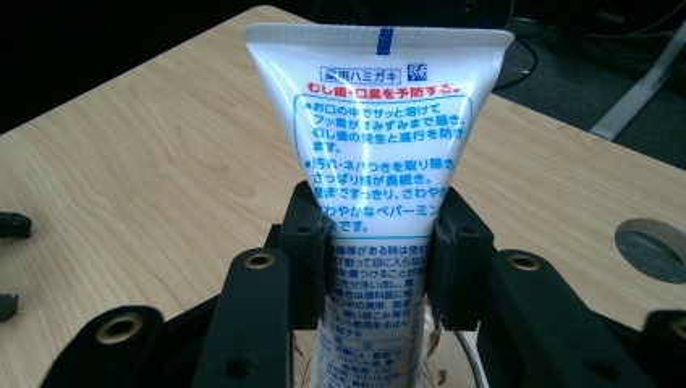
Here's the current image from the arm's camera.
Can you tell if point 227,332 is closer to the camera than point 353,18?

yes

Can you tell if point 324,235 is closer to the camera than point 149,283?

yes

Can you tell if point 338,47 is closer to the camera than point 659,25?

yes

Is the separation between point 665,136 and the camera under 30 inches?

no

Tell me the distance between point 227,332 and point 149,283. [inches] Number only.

9.5

